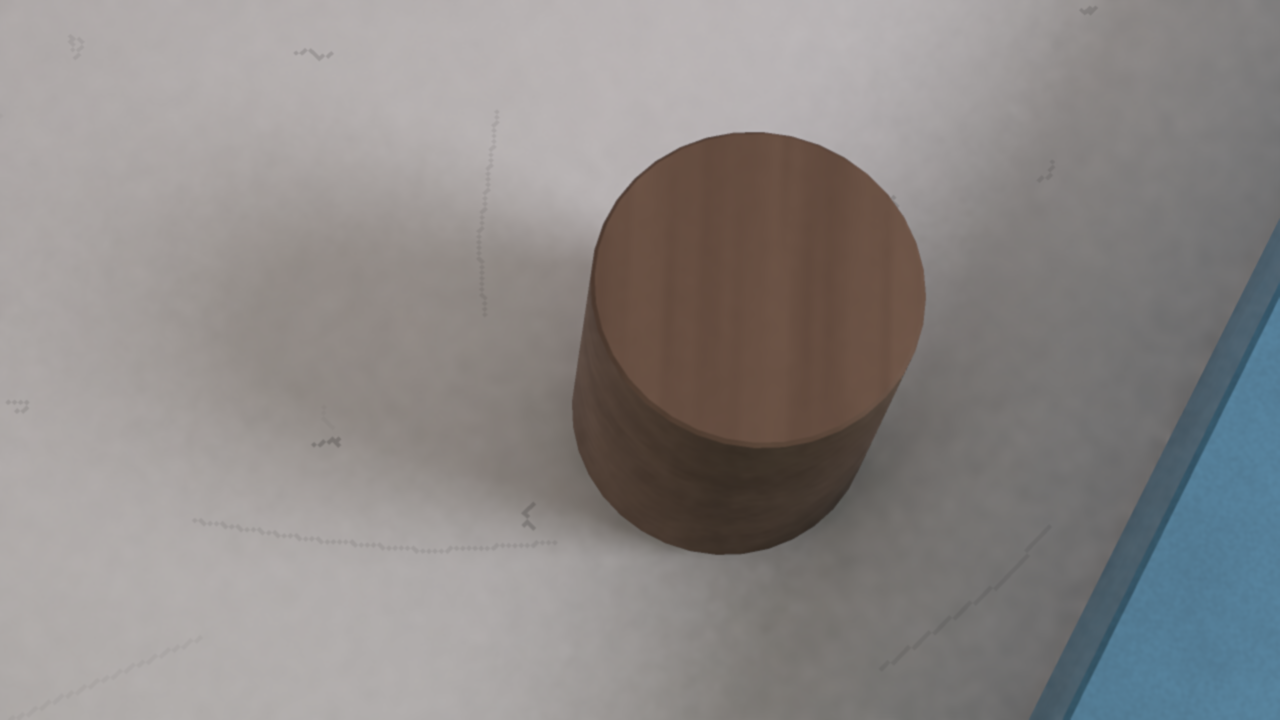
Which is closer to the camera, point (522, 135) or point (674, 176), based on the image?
point (674, 176)

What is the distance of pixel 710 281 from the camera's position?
0.371 meters

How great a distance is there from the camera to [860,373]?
0.368 meters

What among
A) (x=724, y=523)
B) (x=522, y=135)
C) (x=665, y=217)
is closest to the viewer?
(x=665, y=217)

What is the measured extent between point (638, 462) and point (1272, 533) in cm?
8.2

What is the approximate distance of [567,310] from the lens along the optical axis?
1.388 feet

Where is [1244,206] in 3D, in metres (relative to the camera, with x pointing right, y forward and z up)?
(0.089, 0.435, 0.023)

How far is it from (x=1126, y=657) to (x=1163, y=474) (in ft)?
0.149

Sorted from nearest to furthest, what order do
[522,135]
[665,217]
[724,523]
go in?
[665,217] → [724,523] → [522,135]

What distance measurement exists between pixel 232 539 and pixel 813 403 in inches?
3.57

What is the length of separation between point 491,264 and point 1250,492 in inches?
4.57

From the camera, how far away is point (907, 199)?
17.01 inches

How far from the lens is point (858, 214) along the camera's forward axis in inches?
14.76

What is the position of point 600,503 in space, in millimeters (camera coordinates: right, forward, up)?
(-6, 414, -20)

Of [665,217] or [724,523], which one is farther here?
[724,523]

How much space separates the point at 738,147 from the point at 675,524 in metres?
0.056

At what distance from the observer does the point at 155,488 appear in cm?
41.0

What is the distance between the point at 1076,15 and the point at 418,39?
99 millimetres

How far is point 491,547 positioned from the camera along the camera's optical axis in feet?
1.348

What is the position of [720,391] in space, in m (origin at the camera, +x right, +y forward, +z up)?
(0.010, 0.366, -0.004)

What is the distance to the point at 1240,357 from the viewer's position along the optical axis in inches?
14.90

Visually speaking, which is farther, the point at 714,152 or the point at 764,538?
the point at 764,538

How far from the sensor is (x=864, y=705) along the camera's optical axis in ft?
1.336
